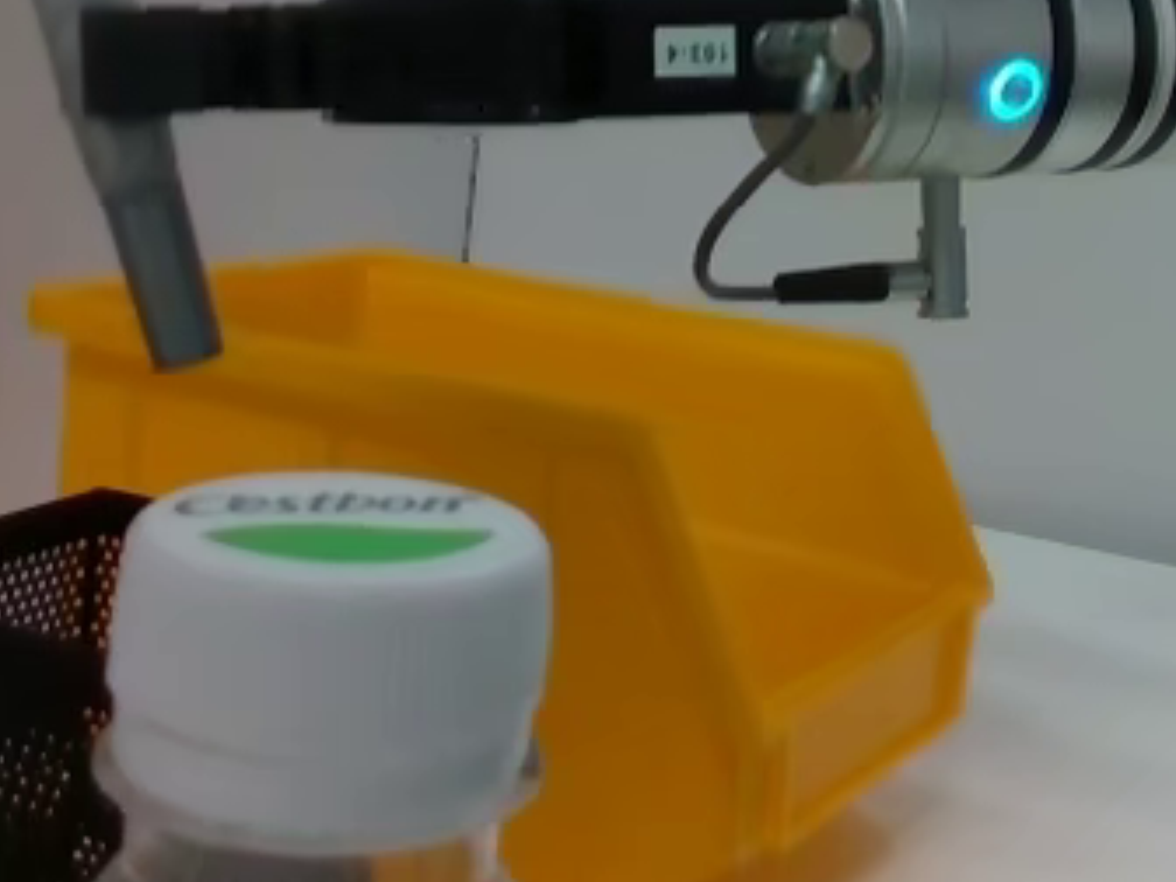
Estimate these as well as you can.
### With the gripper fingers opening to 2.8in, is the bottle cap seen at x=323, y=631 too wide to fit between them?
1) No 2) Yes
1

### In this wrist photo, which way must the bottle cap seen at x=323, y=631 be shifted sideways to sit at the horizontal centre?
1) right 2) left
1

